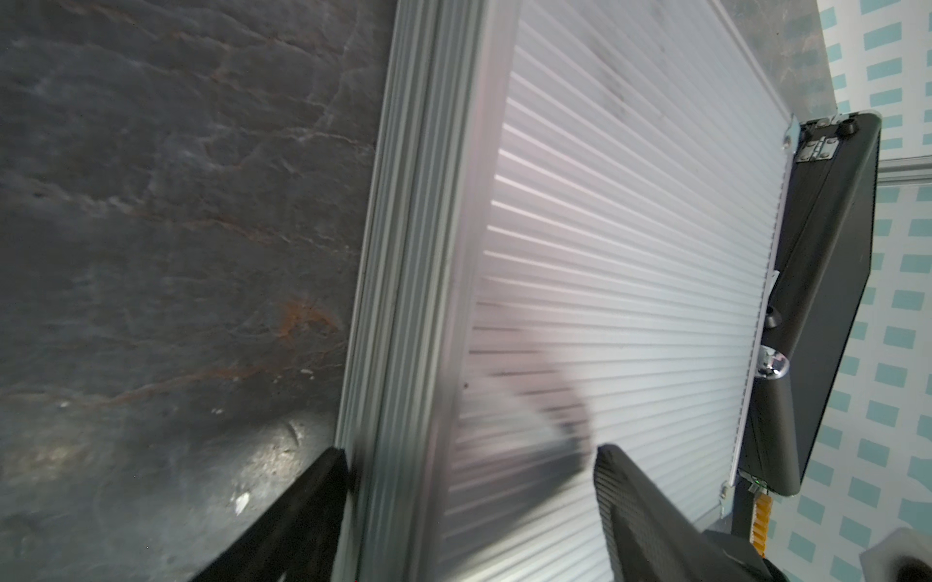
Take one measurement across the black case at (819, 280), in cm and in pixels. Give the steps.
Actual size ≈ 33.3 cm
Endpoints: (781, 494), (849, 116)
Size in pixels = √((849 - 781)² + (494 - 116)²) = 384 px
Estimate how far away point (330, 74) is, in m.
0.103
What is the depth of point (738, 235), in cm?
17.3
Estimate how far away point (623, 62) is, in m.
0.097
